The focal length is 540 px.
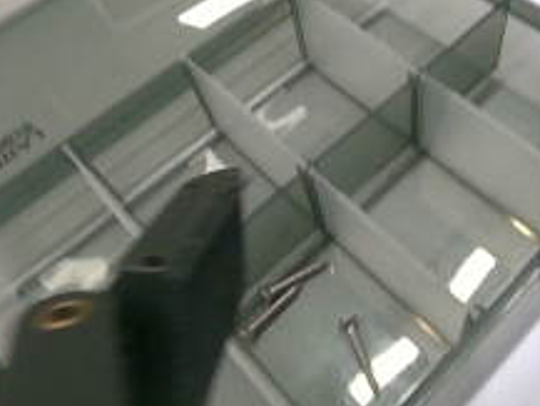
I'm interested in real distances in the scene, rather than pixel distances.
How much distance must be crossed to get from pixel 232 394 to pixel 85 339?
11.5 centimetres

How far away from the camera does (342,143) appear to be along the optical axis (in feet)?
0.527

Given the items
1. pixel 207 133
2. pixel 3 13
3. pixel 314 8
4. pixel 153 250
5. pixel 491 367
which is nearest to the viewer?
pixel 153 250

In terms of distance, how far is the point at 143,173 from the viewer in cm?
21.7

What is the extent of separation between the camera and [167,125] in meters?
0.225

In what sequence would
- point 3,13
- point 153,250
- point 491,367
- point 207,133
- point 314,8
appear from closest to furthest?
point 153,250
point 491,367
point 314,8
point 207,133
point 3,13

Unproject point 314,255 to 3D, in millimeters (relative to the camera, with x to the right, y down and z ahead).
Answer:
(16, 18, 186)

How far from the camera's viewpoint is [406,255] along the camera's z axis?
0.454ft

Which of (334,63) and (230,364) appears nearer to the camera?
(230,364)

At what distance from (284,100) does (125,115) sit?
0.065 metres

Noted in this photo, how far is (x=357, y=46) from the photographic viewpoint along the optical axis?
0.184 m

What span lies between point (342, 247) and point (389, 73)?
6.2 cm

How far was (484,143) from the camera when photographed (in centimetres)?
16.1

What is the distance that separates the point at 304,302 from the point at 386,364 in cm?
3.3

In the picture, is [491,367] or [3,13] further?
[3,13]

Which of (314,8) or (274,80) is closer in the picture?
(314,8)

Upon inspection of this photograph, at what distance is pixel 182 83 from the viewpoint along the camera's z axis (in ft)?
0.631

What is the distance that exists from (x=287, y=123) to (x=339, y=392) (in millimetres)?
103

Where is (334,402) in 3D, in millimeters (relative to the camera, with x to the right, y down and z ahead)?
(20, 59, 163)

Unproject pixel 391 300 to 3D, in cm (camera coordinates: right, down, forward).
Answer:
(4.0, 3.1, 17.3)

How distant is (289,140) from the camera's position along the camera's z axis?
0.692 ft

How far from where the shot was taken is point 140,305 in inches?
2.81

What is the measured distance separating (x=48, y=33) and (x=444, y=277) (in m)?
0.212
